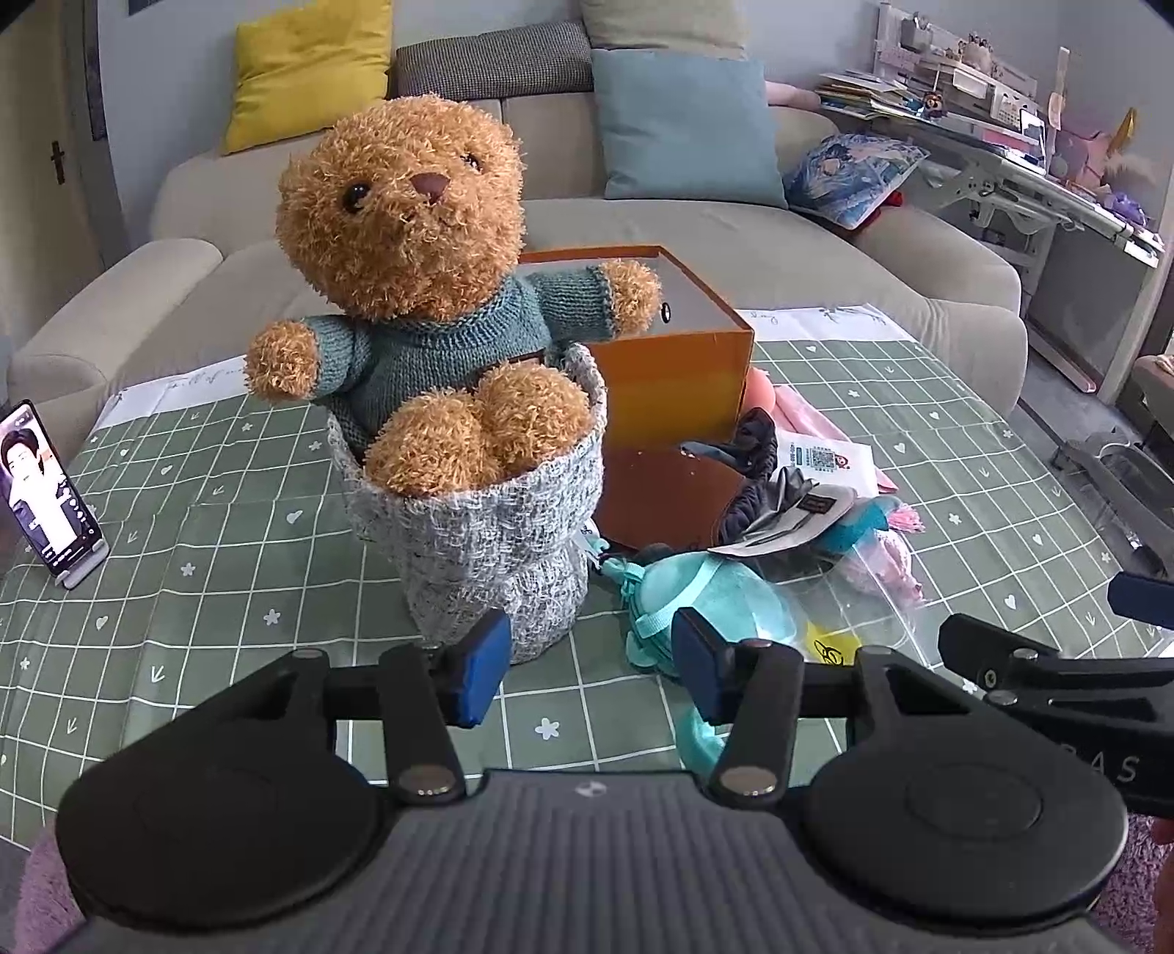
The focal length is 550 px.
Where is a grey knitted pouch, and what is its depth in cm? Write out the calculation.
Location: (503, 548)
Edges: (382, 552), (601, 488)
Apparent size = √((601 − 382)² + (552 − 488)²) = 228 px
Physical size ≈ 10.4 cm
Depth = focal length × physical size ÷ apparent size = 550 × 10.4 ÷ 228 = 25.1 cm
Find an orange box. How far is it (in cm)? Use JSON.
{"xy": [674, 379], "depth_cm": 40.4}
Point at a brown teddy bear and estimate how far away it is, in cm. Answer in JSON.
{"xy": [401, 213], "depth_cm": 17.2}
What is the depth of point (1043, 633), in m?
0.313
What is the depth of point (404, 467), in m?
0.189
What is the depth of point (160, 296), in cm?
77.6
